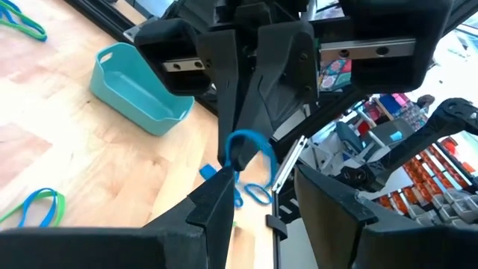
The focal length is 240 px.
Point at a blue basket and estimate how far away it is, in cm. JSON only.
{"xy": [127, 86], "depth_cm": 42.8}
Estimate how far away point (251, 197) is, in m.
0.483
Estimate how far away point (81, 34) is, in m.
0.431
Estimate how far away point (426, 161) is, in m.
3.116
